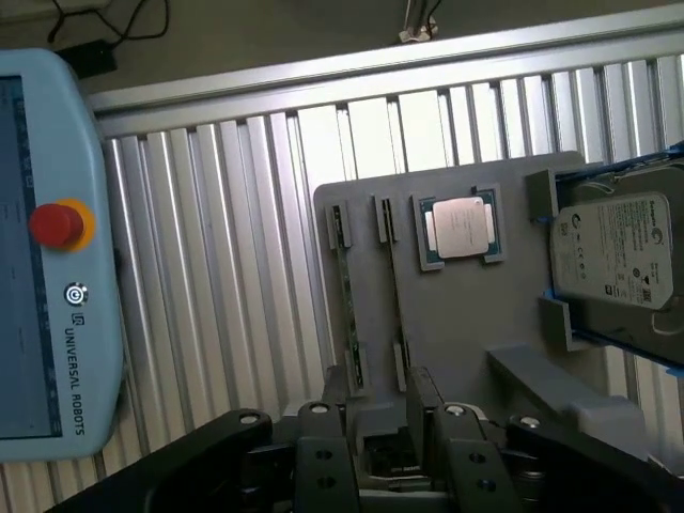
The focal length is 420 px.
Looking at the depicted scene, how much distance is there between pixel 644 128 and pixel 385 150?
203 mm

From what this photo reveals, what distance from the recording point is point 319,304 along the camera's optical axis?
33.5 centimetres

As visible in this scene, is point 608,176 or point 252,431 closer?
point 252,431

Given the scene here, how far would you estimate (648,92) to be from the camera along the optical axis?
32.4 centimetres

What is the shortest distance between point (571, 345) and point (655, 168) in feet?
0.434

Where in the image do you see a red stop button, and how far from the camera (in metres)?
(57,224), 0.276 metres

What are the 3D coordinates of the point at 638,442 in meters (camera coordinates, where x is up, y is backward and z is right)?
(-0.082, -0.187, 0.134)

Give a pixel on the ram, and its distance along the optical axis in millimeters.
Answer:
(350, 305), 324 millimeters

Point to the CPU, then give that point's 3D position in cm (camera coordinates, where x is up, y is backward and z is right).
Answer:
(459,227), at (2.5, -30.8, 8.6)

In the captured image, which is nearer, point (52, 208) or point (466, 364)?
point (52, 208)

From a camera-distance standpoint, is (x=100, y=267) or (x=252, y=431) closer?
(x=252, y=431)

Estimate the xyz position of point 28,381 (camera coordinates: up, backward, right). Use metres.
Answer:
(-0.089, -0.308, -0.232)

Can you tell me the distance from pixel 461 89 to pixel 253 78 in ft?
0.529

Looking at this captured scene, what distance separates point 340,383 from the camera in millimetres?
133

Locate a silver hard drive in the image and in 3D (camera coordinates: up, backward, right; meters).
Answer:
(619, 251), at (0.006, -0.235, 0.157)

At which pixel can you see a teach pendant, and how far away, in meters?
[48,354], 0.305 meters

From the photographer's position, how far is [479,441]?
8.9 cm

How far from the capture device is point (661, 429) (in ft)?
1.091

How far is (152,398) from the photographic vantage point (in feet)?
1.120

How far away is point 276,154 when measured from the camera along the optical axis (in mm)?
330

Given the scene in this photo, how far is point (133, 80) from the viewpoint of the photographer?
1172 millimetres

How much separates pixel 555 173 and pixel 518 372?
135 mm

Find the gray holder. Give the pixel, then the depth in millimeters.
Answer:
[470, 322], 325 millimeters
